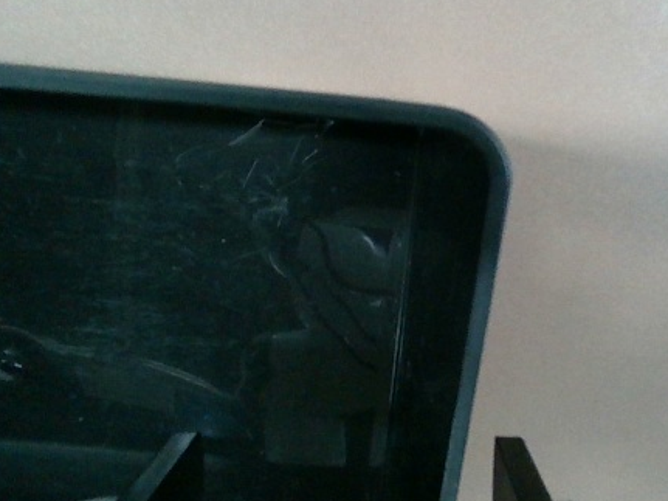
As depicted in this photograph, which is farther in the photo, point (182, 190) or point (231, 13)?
point (182, 190)

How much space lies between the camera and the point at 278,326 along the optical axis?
9.42 inches

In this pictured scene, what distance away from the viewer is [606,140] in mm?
206

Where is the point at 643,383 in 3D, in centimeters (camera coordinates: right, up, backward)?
(12.9, -5.6, -23.8)

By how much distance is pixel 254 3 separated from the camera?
0.200 m

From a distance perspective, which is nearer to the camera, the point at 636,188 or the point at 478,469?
the point at 636,188

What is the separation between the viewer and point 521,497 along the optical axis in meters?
0.120

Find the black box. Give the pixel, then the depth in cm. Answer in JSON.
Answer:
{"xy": [490, 222], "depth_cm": 11.5}

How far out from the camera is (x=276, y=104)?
0.426ft

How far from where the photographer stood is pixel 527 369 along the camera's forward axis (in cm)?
23.9

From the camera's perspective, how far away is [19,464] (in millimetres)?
269

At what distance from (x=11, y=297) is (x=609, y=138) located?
0.232 metres

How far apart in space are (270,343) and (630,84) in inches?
6.50

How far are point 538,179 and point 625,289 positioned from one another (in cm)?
5.8

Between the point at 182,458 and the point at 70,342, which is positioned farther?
the point at 70,342

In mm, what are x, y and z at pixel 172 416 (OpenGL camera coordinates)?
(-66, -69, -256)

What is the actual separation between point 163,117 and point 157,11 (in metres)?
0.035

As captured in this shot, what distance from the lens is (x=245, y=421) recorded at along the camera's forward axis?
0.255 meters
